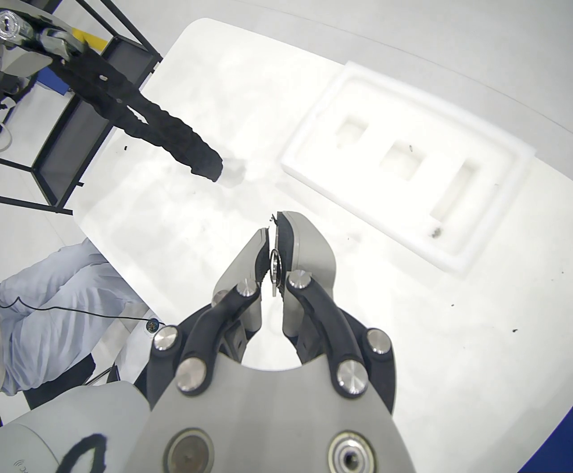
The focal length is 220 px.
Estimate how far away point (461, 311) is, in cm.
30.1
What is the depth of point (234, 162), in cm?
41.9
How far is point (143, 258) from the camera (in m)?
0.44
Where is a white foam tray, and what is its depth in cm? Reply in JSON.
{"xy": [428, 173], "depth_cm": 30.6}
